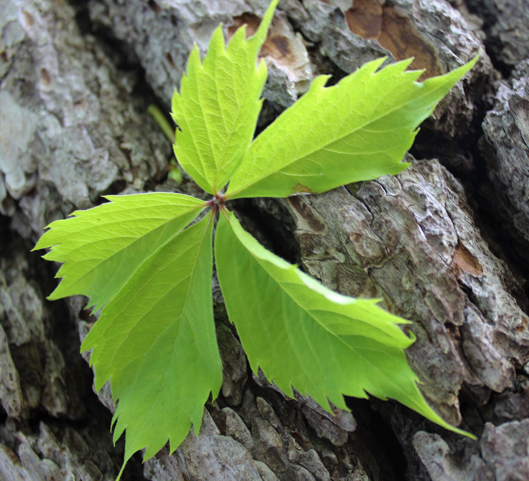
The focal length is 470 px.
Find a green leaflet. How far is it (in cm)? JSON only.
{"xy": [312, 329], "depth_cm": 12.3}
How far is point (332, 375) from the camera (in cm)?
12.2
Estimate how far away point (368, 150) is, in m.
0.131
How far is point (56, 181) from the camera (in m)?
0.181
